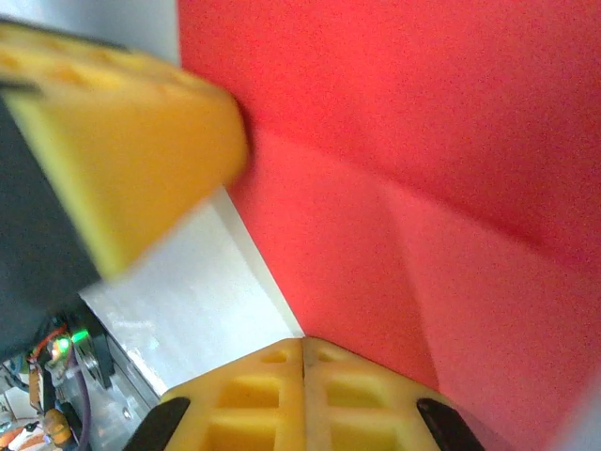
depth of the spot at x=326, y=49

0.062 m

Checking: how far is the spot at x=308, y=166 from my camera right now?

0.074 m

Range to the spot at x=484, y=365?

0.061 m

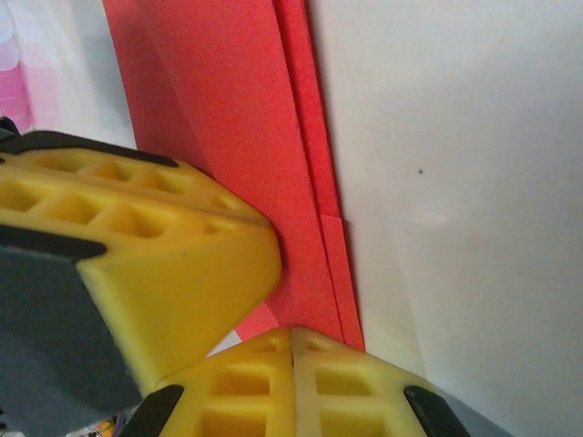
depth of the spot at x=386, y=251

0.063 m

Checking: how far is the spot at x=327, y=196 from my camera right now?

0.068 m

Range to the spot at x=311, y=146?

0.066 m

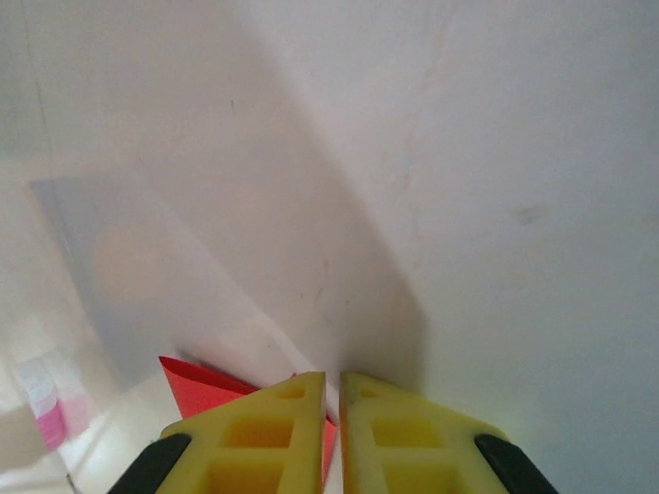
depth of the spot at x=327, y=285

0.088 m

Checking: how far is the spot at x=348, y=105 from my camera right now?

0.069 m

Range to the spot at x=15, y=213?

0.269 m

